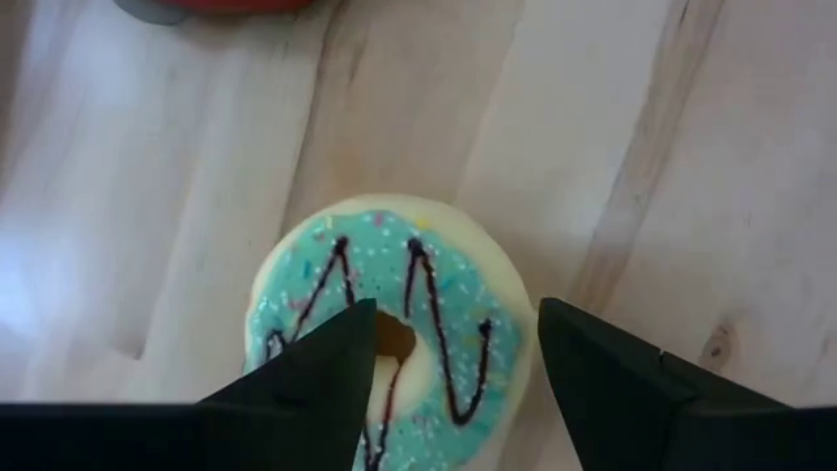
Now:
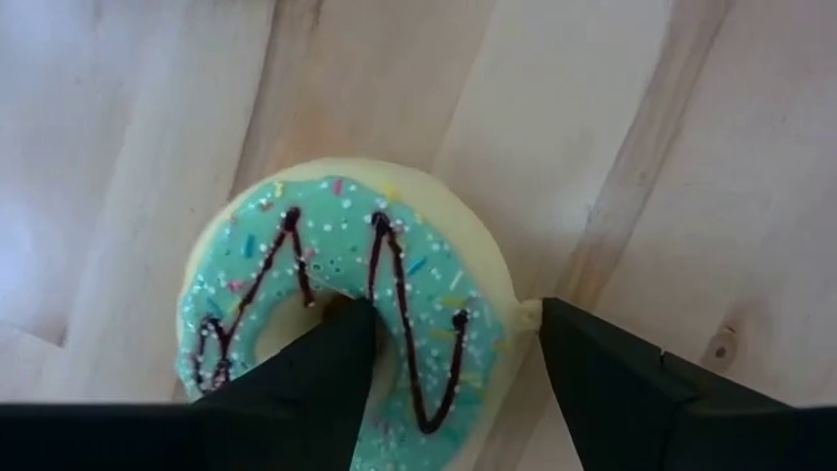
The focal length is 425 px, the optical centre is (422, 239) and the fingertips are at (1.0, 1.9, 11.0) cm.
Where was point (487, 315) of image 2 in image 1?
[507, 323]
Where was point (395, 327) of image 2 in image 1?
[431, 337]
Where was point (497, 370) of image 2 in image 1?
[517, 370]
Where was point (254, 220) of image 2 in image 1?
[310, 247]
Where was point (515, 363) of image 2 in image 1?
[531, 364]
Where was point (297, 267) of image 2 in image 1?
[345, 286]
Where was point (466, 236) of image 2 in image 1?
[487, 257]
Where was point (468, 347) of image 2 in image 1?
[493, 351]
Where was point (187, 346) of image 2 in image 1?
[255, 354]
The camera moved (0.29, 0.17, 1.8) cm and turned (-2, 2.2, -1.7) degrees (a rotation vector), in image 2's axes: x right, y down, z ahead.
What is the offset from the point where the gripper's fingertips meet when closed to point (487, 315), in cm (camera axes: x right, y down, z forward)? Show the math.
Match in image 1: (507, 323)
Lens distortion: small
Corrected for the turn = (507, 323) rotated by (2, -2.2, 1.7) degrees = (487, 309)
Shift in y = 309 - 315 = -6 px, too small to triangulate
Depth by eye ≈ 8.9 cm
Right of the camera = (x - centre x) × depth / focal length = (487 - 422) × 8.9 / 425 = 1.4 cm
Down from the camera = (y - centre y) × depth / focal length = (315 - 239) × 8.9 / 425 = 1.6 cm
From the fingertips = (right, down, depth) - fingertips = (1.4, 1.6, 8.9) - (1.0, 1.9, 11.0) = (0.4, -0.3, -2.1) cm
Between the fingers? yes
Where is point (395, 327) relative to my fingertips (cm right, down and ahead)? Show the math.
Match in image 1: (431, 337)
Lens distortion: small
Corrected for the turn = (431, 337) rotated by (2, -2.2, 1.7) degrees = (412, 321)
Shift in x = 412 - 395 = 17 px
Pixels from centre = 412 - 422 = -10 px
Depth = (focal length × move right - pixels from centre × move ahead) / shift = (425 × 0.29 - (-10) × 1.8) / 17 = (123.25 - (-18)) / 17 = 141.25 / 17 = 8.3 cm
Right of the camera = (x - centre x) × depth / focal length = (395 - 422) × 8.3 / 425 = -0.5 cm
Down from the camera = (y - centre y) × depth / focal length = (327 - 239) × 8.3 / 425 = 1.7 cm
From the fingertips = (right, down, depth) - fingertips = (-0.5, 1.7, 8.3) - (1.0, 1.9, 11.0) = (-1.5, -0.2, -2.7) cm
Between the fingers? maybe
